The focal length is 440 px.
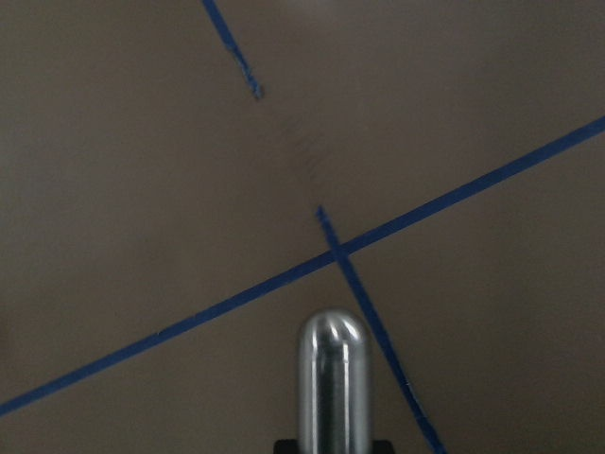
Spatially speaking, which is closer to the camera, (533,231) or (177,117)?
(533,231)

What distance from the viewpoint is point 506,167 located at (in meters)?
0.332

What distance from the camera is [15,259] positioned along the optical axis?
1.305ft

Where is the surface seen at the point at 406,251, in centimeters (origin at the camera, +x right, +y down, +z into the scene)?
(8.0, 1.7, 34.0)

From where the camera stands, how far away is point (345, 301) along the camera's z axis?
34.4 centimetres

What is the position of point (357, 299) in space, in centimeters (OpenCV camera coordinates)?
(4.3, 5.4, 34.3)

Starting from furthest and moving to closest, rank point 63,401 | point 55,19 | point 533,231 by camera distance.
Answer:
1. point 55,19
2. point 63,401
3. point 533,231

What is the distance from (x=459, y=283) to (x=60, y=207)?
0.348 m

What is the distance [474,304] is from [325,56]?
0.754 ft

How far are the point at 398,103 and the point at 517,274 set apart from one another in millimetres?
159

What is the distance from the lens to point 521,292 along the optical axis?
1.062 ft

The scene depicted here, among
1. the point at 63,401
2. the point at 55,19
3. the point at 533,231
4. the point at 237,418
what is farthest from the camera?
the point at 55,19

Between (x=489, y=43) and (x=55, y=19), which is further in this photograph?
(x=55, y=19)

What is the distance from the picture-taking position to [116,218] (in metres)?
0.384

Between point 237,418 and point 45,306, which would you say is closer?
point 237,418

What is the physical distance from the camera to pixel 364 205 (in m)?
0.348

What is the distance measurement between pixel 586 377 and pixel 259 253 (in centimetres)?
25.7

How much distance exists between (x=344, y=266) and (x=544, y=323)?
0.495ft

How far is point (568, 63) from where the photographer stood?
33.2 cm

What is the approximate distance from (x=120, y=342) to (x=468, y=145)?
1.073 feet

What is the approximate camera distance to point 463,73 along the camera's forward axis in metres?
0.344

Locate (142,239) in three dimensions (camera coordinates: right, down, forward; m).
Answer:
(-0.138, 0.009, 0.378)

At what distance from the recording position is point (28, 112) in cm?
40.8
